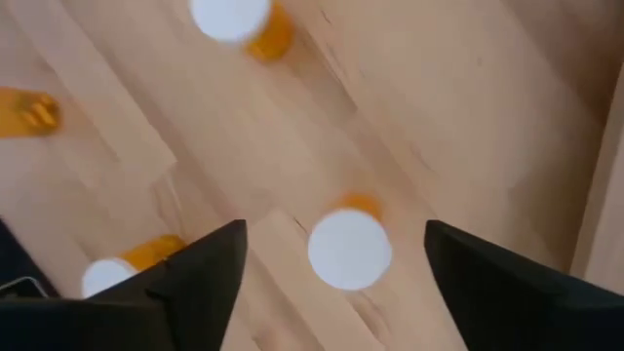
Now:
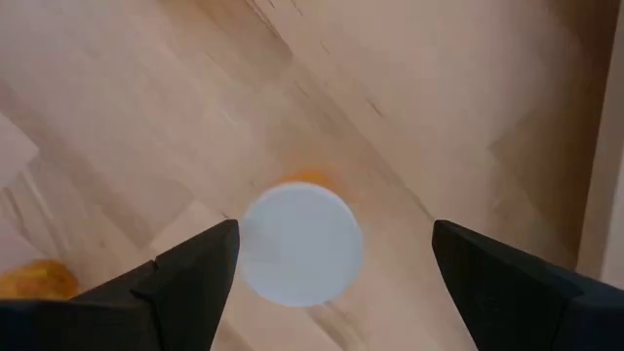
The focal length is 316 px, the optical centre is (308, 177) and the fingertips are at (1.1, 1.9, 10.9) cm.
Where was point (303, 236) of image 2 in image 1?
[351, 243]
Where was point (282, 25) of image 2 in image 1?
[350, 86]
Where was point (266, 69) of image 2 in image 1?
[337, 117]
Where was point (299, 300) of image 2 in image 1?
[340, 283]
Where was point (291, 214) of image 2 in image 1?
[345, 228]
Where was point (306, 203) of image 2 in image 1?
[356, 223]
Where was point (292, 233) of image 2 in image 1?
[345, 240]
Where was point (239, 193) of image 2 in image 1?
[307, 205]
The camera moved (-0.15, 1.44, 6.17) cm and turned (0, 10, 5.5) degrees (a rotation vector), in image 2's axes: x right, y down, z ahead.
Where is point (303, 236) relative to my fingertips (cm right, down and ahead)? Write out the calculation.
Match in image 1: (351, 243)
Lens distortion: small
Corrected for the turn = (351, 243) rotated by (0, -10, -5.5) degrees = (302, 241)
Parallax in y = 241 − 236 = 5 px, too small to triangulate
Depth by eye ≈ 10.8 cm
Right of the camera = (x − centre x) × depth / focal length = (303 − 308) × 10.8 / 316 = -0.2 cm
Down from the camera = (y − centre y) × depth / focal length = (236 − 177) × 10.8 / 316 = 2.0 cm
Offset = (right, down, depth) − fingertips = (-0.2, 2.0, 10.8) − (1.1, 1.9, 10.9) = (-1.3, 0.1, -0.1) cm
Is that point where the fingertips would close? yes
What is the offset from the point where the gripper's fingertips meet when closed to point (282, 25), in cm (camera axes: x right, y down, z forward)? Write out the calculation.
Match in image 1: (350, 86)
Lens distortion: small
Corrected for the turn = (350, 86) rotated by (0, -10, -5.5) degrees = (286, 86)
Parallax in y = 86 − 25 = 61 px
Pixels from centre = 86 − 177 = -91 px
Depth = (focal length × move down − pixels from centre × move ahead) / parallax = (316 × 1.44 − (-91) × 6.17) / 61 = (455.04 − (-561.47)) / 61 = 1016.51 / 61 = 16.7 cm
Right of the camera = (x − centre x) × depth / focal length = (282 − 308) × 16.7 / 316 = -1.4 cm
Down from the camera = (y − centre y) × depth / focal length = (25 − 177) × 16.7 / 316 = -8.0 cm
Offset = (right, down, depth) − fingertips = (-1.4, -8.0, 16.7) − (1.1, 1.9, 10.9) = (-2.5, -9.9, 5.8) cm
Is that point where the fingertips would close? no
